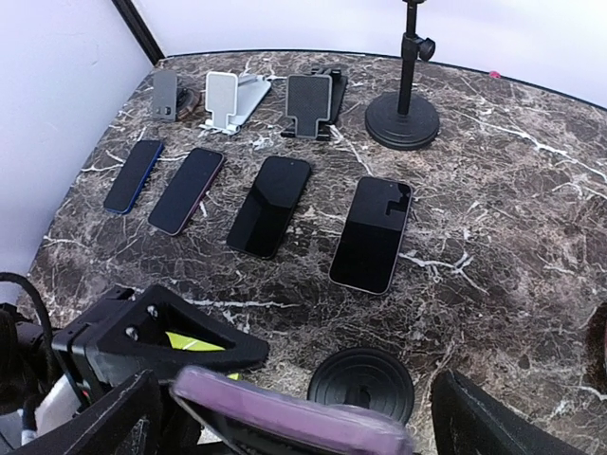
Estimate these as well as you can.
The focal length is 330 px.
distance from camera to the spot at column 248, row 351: 141mm.
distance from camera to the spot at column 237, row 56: 620mm.
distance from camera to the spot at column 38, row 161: 512mm.
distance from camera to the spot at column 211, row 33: 633mm.
